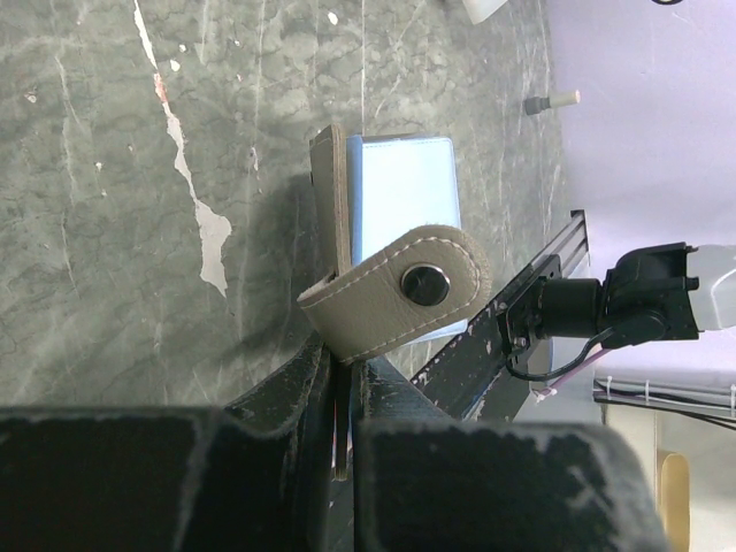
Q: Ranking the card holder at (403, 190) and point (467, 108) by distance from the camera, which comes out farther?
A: Point (467, 108) lies farther out.
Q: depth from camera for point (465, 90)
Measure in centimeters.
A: Approximately 38.3 cm.
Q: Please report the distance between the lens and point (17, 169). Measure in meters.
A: Looks like 0.133 m.
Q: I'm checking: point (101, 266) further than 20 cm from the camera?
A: No
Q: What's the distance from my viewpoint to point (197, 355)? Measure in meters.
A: Around 0.178 m.
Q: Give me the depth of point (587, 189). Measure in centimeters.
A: I'd estimate 69.8 cm.
